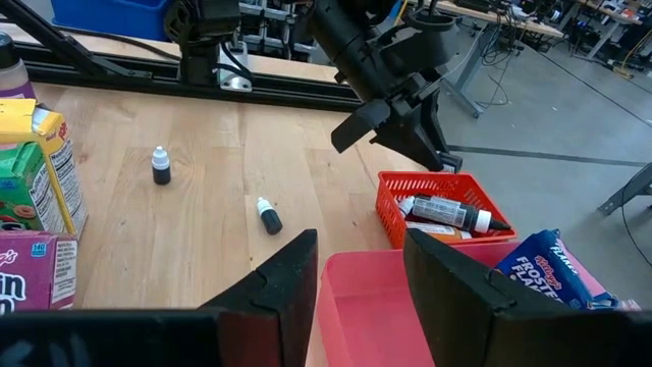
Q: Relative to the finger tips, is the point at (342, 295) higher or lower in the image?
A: In the image, the point at (342, 295) appears lower than the finger tips.
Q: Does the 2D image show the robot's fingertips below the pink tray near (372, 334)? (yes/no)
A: No.
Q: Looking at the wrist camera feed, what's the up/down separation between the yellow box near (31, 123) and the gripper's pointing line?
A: Estimate: 0.015 meters up.
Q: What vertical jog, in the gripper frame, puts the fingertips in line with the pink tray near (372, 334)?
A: Move 0.192 meters down.
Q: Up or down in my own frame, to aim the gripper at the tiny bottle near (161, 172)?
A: It's down.
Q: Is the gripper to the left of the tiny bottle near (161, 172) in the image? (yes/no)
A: no
